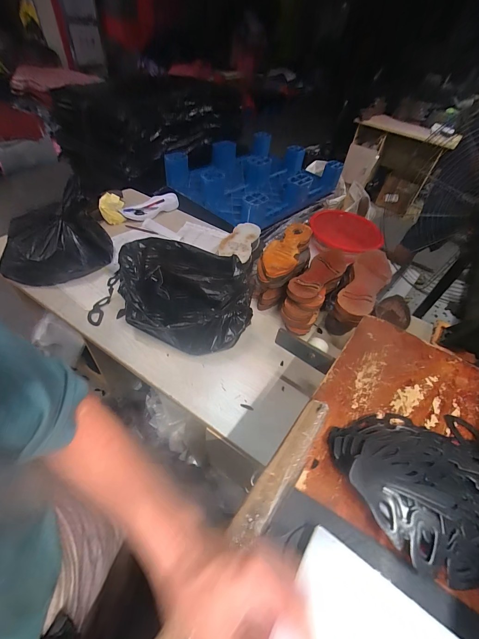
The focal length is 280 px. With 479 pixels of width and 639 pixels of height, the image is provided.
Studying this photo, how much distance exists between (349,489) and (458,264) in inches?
37.51

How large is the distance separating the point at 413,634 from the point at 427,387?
0.34 m

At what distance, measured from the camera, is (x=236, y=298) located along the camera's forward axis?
605mm

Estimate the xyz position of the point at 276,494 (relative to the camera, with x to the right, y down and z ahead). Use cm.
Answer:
(4.7, 22.4, 35.5)

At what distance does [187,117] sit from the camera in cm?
149.6

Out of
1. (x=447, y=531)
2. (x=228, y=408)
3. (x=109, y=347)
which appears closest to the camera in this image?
(x=447, y=531)

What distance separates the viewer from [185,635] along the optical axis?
0.27 m

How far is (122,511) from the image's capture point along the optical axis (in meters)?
0.27

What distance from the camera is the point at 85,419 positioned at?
321 mm

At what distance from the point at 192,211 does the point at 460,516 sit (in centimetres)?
128.0

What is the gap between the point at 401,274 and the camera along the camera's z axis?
5.031ft

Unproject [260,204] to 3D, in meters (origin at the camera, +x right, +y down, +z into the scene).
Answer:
(0.089, -0.488, 1.172)

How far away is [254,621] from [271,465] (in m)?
0.17

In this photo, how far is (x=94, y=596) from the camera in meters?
0.44

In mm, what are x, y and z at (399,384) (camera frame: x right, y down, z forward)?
(288, 118, 498)

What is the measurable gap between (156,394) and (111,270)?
20.70 inches

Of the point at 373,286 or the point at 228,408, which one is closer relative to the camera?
the point at 228,408

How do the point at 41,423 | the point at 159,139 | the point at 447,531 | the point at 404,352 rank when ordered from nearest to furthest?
the point at 41,423 → the point at 447,531 → the point at 404,352 → the point at 159,139

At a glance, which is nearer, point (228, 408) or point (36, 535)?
point (36, 535)

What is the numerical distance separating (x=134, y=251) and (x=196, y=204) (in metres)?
0.74

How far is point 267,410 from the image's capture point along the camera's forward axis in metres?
0.65

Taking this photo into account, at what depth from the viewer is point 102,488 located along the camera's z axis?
281mm
